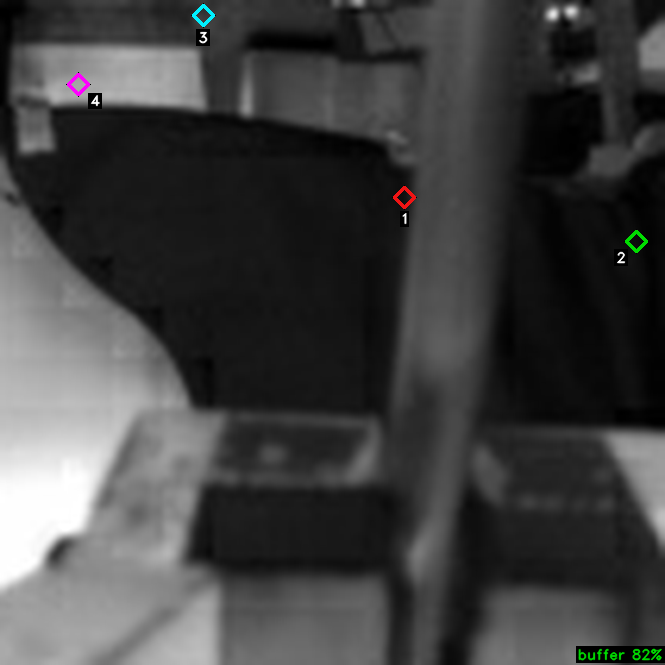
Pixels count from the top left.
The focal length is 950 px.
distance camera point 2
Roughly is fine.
Approximately 110 centimetres.

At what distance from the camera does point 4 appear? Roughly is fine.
220 centimetres, roughly.

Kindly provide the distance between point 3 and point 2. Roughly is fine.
Roughly 127 centimetres.

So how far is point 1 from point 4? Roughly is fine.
It comes to 135 centimetres.

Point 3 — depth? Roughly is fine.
It's about 205 centimetres away.

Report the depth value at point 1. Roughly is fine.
The depth is 108 centimetres.

